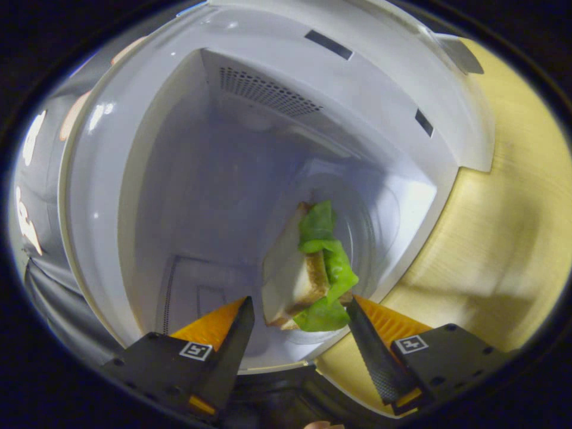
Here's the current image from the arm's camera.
(1) i need the depth for the spot at (370,143)
Round it. Answer in a sentence.
Solution: Seen from the camera, the spot at (370,143) lies at a depth of 11cm.
(2) For my depth test, please say which of the spot at (412,305) and the spot at (434,313) is the farther object. Answer in a sentence.
Solution: Of the spot at (412,305) and the spot at (434,313), the one with the larger depth is the spot at (412,305).
(3) what is distance of the spot at (238,199) to the camera
Round it. Answer in a sentence.
Solution: The spot at (238,199) appears at a camera distance of 27cm.
(4) Measure the straight-line distance from the spot at (370,143) to the spot at (421,106). Round it. Answer in a sentence.
Solution: The direct distance between the spot at (370,143) and the spot at (421,106) works out to 5cm.
(5) how much further is the spot at (255,353) than the spot at (421,106) from the cam
Round it. Answer in a sentence.
Solution: With the spot at (421,106) set to zero depth, the spot at (255,353) sits at 9cm.
